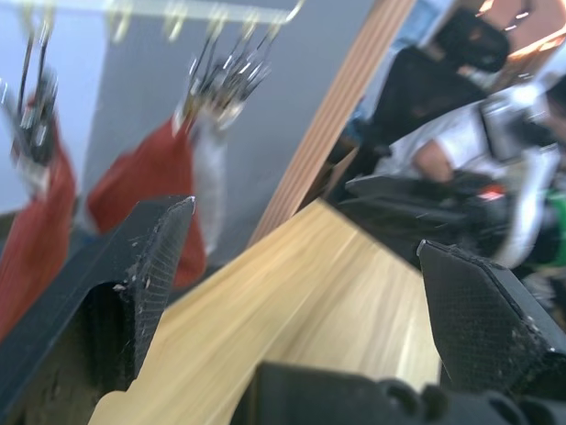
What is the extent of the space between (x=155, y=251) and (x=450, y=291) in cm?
7.2

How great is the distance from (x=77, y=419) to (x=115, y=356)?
0.01 meters

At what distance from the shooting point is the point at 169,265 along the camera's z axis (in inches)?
3.18

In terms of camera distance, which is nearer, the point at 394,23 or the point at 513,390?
the point at 513,390

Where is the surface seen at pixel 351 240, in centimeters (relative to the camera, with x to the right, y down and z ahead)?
(11.5, 4.8, 61.5)

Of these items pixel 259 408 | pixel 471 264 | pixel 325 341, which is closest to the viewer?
pixel 259 408

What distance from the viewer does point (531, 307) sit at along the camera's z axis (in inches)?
2.70

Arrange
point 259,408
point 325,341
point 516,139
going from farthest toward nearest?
1. point 325,341
2. point 516,139
3. point 259,408

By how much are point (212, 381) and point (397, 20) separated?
463 millimetres

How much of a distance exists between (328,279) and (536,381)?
0.46 meters

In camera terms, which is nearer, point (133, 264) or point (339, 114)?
point (133, 264)

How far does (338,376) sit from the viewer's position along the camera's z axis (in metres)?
0.05

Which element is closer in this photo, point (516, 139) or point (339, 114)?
point (516, 139)

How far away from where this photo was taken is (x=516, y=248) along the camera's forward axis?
0.23 m

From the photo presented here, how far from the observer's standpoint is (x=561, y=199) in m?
0.22

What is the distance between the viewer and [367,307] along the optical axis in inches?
19.66

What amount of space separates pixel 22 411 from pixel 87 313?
0.59 inches

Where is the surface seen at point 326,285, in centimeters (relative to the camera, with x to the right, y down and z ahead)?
(5.9, 10.2, 50.7)

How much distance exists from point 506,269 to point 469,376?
25mm

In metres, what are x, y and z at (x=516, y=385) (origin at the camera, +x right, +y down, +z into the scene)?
(0.042, 0.031, 0.064)

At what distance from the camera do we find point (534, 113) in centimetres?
21.7

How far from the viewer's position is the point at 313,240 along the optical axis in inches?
22.79

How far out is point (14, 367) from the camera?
5.1cm
